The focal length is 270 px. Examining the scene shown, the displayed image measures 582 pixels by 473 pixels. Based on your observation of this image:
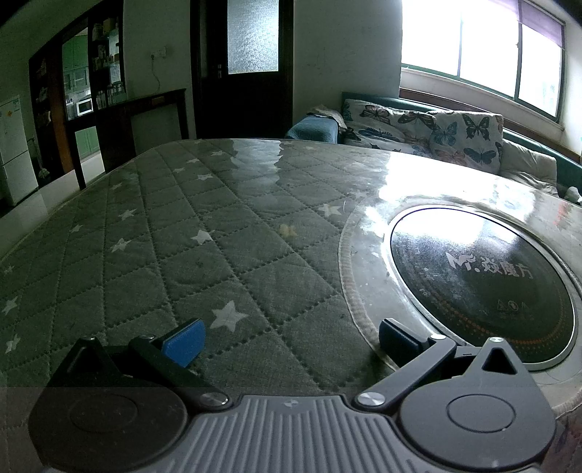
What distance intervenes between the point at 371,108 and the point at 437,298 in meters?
1.690

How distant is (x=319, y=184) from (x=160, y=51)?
8.091 feet

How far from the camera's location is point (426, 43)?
1729 mm

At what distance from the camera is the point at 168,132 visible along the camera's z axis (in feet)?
6.867

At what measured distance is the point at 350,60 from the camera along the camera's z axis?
59.38 inches

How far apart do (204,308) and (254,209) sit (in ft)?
0.455

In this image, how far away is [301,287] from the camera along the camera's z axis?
0.192m

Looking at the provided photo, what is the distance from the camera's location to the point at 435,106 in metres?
1.709

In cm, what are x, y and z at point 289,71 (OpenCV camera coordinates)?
(-2.9, -136.0, 166.4)

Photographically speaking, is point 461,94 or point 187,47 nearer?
point 187,47

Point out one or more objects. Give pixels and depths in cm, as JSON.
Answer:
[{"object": "dark door", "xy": [242, 69], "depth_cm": 201.9}, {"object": "round black cooktop", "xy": [480, 284], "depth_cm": 19.8}, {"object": "star-patterned cover", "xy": [164, 237], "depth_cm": 24.0}]

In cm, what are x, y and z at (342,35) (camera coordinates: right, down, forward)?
(34.7, -154.5, 140.3)

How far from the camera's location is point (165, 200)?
0.303 m

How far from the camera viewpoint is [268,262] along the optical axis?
0.214 metres

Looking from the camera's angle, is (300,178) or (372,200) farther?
(300,178)

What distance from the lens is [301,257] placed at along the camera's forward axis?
21.8 cm

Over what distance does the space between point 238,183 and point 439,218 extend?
0.252m
